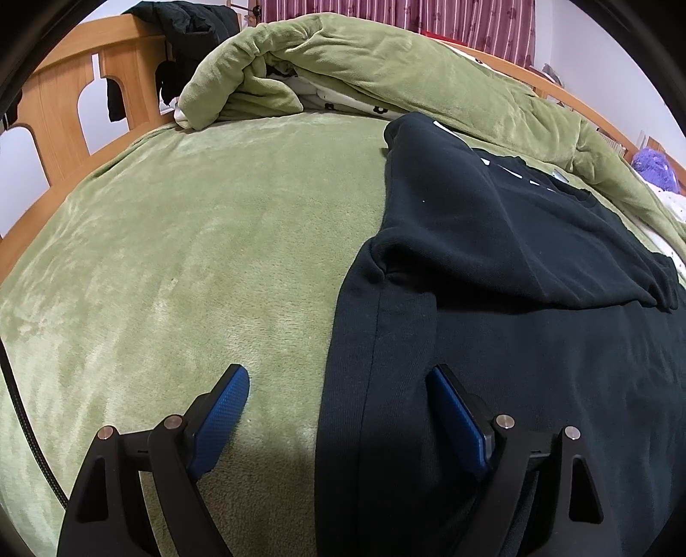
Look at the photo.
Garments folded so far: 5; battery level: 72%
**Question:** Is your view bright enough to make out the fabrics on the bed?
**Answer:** Yes, it's well lit.

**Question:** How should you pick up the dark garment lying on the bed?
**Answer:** Pinch a fold gently and lift slowly.

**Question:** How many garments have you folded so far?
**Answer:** I have folded 5 garments so far.

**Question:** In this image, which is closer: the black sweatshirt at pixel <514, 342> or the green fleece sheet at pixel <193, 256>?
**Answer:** In this photo, of the black sweatshirt at pixel <514, 342> and the green fleece sheet at pixel <193, 256>, the one closer to the camera is the black sweatshirt.

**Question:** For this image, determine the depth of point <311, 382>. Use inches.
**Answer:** The camera sees point <311, 382> at a depth of 4.2 inches.

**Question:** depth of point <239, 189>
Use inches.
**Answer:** Relative to the camera, point <239, 189> sits at a depth of 8.4 inches.

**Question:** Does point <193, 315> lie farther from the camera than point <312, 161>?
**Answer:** No

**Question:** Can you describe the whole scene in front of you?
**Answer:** I see a bed with a wooden frame, covered in a soft green sheet, with a green blanket bunched up toward the back. A dark, partly folded garment lies on the right, and my two gripper fingers with blue pads are in the foreground. Patterned curtains hang in the background.

